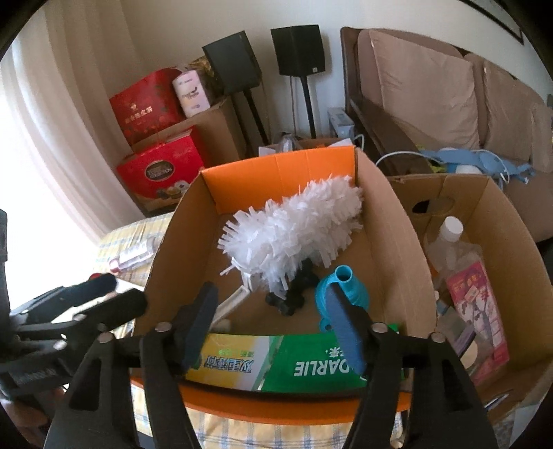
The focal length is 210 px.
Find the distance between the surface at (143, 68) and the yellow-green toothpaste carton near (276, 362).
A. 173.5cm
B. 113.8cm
B
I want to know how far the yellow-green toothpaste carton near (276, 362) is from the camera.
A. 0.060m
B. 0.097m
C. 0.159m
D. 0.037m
C
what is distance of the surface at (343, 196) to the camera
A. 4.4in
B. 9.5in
B
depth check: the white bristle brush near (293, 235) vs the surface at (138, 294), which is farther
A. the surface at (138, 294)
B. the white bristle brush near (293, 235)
B
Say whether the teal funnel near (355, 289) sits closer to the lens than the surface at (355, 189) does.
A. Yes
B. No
A
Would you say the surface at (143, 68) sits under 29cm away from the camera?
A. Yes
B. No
B
